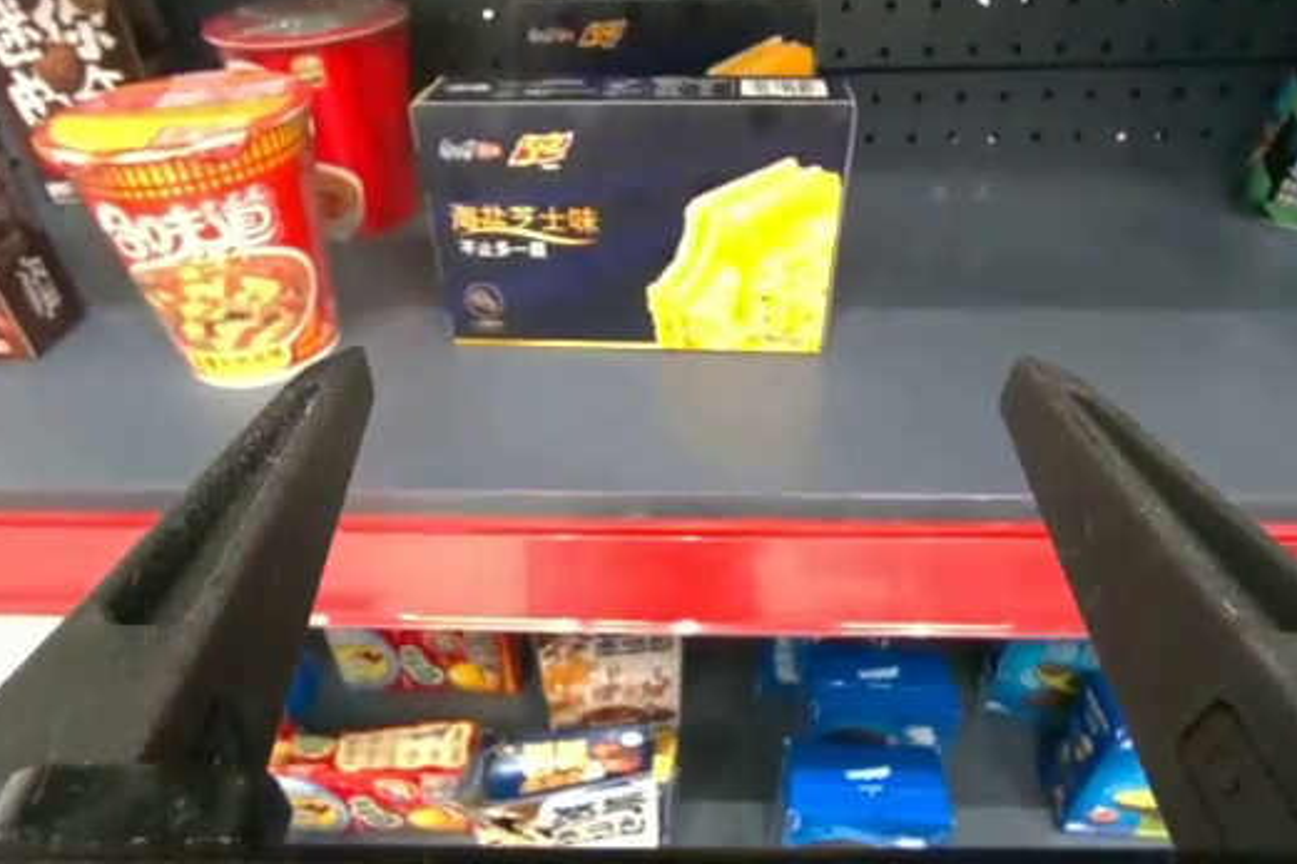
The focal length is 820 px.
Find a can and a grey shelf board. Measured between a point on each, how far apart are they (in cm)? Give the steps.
Can: at (182, 153), depth ≈ 26.3 cm
Grey shelf board: at (1233, 319), depth ≈ 36.3 cm
Gap in the image plane ≈ 41.5 cm
Depth gap = 36.3 − 26.3 = 10.0 cm
Distance = √(gap in the image plane² + depth gap²) = √(41.5² + 10.0²) = 42.7 cm
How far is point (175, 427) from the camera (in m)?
0.316
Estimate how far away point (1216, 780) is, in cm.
8.0
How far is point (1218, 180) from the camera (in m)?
0.473
